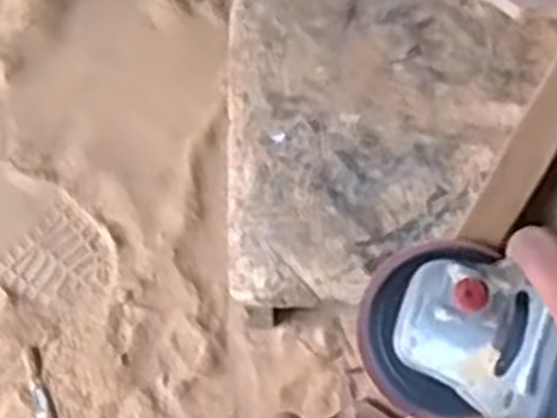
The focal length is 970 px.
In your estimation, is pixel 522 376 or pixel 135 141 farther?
pixel 135 141

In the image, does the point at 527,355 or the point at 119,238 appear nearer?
the point at 527,355

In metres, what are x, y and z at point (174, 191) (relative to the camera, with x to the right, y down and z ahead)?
(-0.080, -0.014, 0.739)

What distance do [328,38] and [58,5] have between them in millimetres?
265

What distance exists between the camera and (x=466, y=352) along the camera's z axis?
0.440 metres

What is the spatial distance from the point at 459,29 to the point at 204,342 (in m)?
0.286

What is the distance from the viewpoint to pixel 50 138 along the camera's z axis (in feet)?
2.442

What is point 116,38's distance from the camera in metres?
0.762

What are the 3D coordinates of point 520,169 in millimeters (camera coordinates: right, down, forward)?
(135, -23, 554)

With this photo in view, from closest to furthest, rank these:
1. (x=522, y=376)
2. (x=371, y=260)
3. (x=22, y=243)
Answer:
(x=522, y=376) < (x=371, y=260) < (x=22, y=243)

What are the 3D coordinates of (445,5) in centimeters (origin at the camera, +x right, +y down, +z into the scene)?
(10.5, -12.7, 61.2)

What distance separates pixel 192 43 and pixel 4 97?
15.6 cm

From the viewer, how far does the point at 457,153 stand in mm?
588

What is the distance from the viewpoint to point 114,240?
72.7cm

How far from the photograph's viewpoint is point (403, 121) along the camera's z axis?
59.2cm

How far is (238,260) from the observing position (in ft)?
1.863

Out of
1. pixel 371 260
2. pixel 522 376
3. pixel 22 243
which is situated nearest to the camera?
pixel 522 376

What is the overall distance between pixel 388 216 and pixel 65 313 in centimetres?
27.0

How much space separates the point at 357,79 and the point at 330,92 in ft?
0.062

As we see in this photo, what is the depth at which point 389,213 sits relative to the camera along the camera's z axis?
1.896 feet

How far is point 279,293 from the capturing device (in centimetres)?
56.4

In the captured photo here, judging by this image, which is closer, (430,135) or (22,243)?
(430,135)

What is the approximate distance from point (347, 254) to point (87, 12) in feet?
1.082
